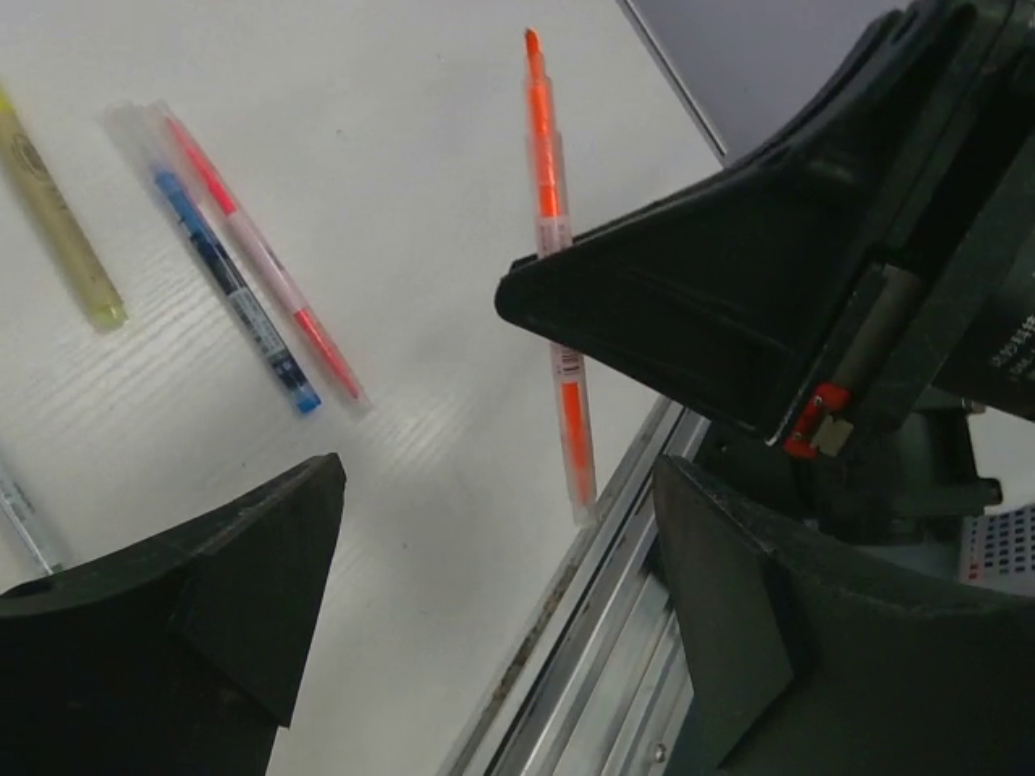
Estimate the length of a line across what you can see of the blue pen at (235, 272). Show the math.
Physical span ≈ 12.6 cm
Edge pixels: (122, 105), (301, 369)
Apparent span = √((301 − 122)² + (369 − 105)²) = 319 px
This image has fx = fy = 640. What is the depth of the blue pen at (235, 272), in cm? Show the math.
Depth = focal length × physical span / apparent span = 640 × 12.6 / 319 = 25.3 cm
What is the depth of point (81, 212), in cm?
23.6
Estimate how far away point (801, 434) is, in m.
0.151
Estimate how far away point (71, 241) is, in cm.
22.7
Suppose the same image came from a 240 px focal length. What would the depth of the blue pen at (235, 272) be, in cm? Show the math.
Depth = focal length × physical span / apparent span = 240 × 12.6 / 319 = 9.5 cm
